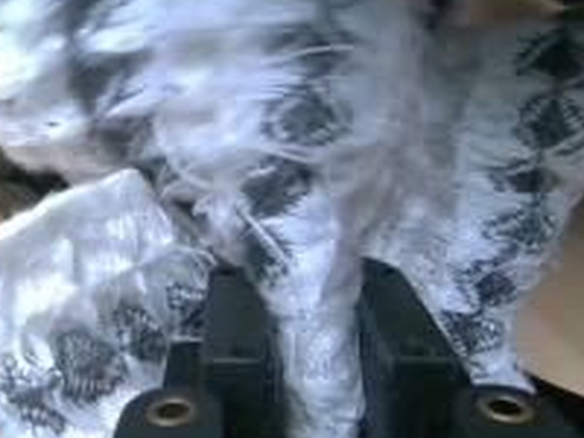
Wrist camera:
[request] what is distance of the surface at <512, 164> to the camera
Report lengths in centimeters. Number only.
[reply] 11.2
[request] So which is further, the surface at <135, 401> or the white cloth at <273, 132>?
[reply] white cloth at <273, 132>
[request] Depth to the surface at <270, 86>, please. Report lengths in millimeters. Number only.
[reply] 91
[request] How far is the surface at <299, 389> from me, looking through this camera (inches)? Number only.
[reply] 3.3
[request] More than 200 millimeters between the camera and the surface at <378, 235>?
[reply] no
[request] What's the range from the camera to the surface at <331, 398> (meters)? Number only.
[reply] 0.082
